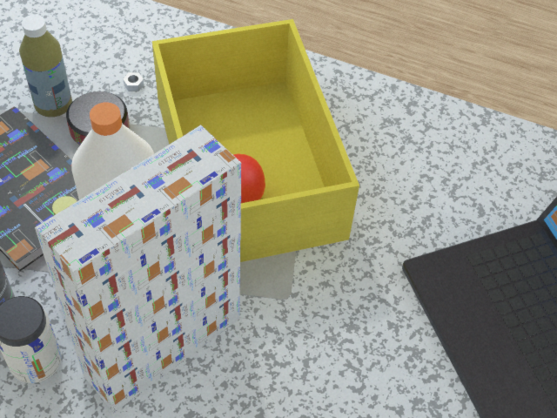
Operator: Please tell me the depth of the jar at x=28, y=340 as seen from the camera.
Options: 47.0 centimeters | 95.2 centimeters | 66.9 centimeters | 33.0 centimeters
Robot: 95.2 centimeters
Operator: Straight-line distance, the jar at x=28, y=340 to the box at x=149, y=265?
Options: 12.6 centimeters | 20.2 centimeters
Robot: 20.2 centimeters
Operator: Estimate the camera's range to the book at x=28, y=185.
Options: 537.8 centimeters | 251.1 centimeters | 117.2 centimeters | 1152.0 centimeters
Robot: 117.2 centimeters
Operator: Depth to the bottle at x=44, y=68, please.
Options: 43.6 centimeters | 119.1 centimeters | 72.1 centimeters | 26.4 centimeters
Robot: 119.1 centimeters
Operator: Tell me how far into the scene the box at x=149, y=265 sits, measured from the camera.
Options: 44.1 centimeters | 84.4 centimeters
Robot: 84.4 centimeters
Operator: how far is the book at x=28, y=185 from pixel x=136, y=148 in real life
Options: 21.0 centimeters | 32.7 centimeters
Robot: 32.7 centimeters
